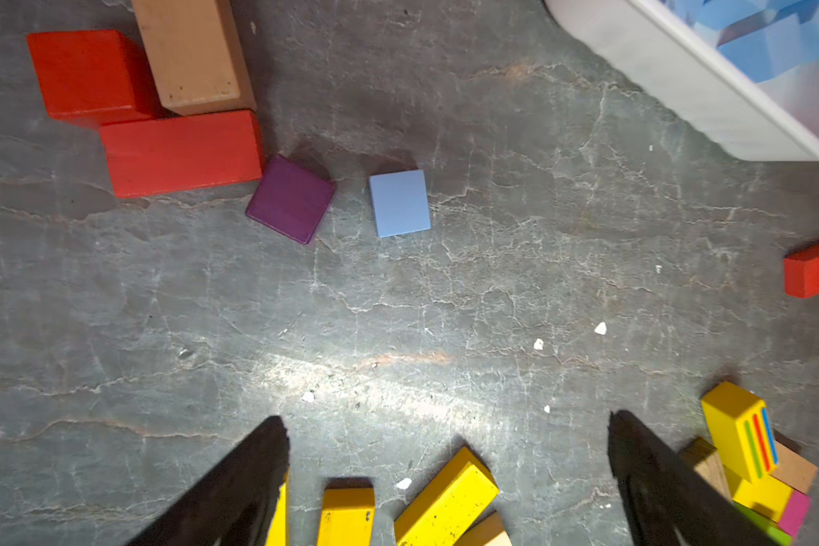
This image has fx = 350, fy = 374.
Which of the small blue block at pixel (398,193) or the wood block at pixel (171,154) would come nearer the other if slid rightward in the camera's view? the wood block
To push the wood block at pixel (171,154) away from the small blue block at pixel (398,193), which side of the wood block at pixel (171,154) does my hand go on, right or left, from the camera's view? right
